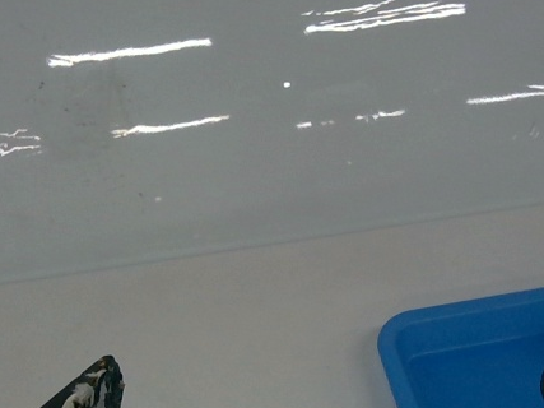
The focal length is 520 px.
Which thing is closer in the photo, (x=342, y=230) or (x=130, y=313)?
(x=130, y=313)

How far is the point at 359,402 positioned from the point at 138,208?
0.994 feet

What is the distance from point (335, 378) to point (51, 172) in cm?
34.5

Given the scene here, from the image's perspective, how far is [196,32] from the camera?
1.643 feet

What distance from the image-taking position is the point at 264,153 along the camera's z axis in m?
0.54

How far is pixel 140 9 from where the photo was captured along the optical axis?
1.616ft

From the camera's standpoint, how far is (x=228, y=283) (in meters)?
0.51

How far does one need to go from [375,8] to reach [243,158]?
0.19 meters

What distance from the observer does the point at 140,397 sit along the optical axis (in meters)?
0.40

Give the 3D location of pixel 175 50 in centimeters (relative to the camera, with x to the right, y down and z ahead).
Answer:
(-9.0, -14.2, 50.5)

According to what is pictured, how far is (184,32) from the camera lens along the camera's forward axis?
50.0 centimetres

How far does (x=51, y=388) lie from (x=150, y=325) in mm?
96

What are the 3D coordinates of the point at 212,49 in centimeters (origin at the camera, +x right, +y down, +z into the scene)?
(-5.6, -14.5, 50.7)

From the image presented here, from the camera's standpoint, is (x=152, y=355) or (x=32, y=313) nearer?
(x=152, y=355)

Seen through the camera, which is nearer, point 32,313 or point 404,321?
point 404,321

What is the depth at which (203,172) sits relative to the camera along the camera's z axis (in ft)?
1.77

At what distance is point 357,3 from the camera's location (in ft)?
1.65

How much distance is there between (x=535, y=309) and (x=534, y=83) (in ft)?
0.85

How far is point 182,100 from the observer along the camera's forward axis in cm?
51.9

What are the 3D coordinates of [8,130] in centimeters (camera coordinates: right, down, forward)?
(-25.4, -6.9, 51.6)

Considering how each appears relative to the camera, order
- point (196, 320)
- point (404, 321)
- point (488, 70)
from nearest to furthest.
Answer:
point (404, 321)
point (196, 320)
point (488, 70)

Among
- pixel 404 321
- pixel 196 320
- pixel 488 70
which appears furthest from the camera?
pixel 488 70

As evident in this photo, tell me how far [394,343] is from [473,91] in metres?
0.29
